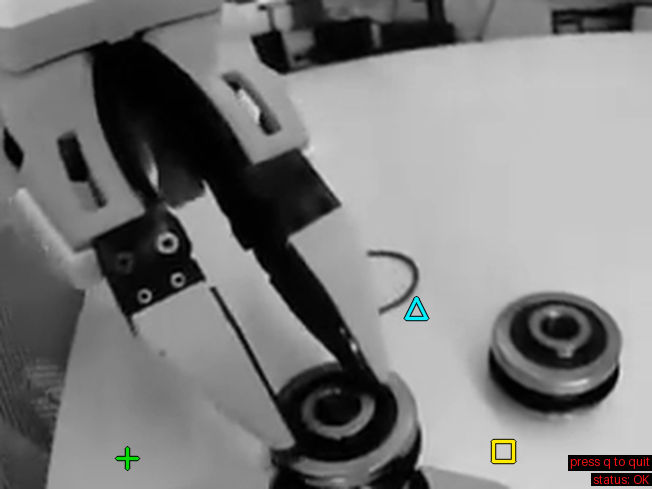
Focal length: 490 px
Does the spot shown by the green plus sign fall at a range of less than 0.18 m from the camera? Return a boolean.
True
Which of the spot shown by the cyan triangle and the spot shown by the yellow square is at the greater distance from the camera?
The spot shown by the cyan triangle
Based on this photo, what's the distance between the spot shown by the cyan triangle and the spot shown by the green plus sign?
~0.119 m
